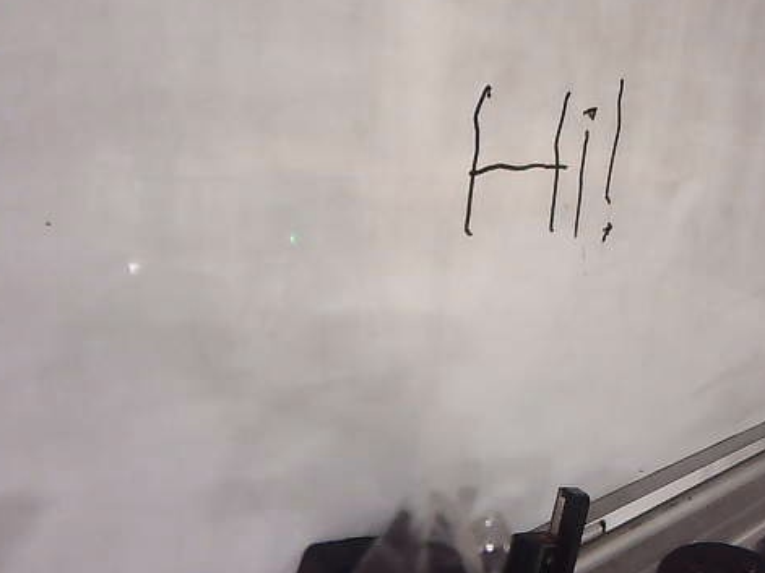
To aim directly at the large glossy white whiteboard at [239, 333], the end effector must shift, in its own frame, down.
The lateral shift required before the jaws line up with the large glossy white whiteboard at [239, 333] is 0.113 m to the left.
